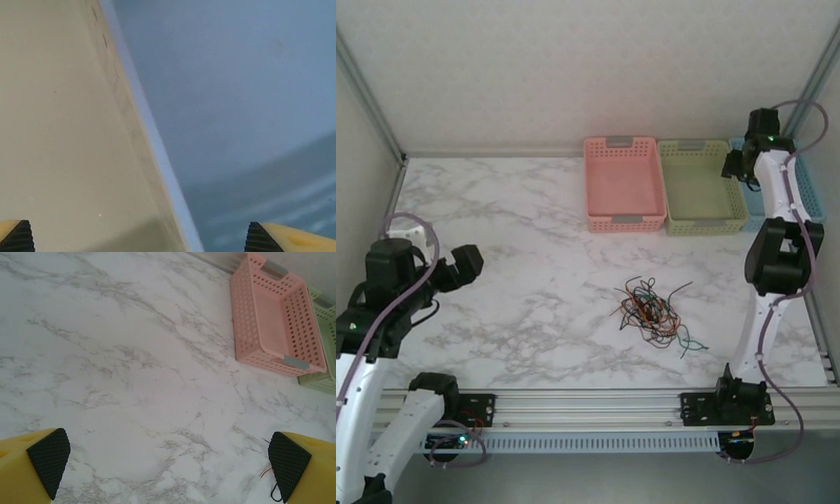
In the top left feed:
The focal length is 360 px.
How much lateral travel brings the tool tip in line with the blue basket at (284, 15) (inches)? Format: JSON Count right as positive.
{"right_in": 3.9}
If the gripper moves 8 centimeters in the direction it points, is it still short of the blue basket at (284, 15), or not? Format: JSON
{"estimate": true}
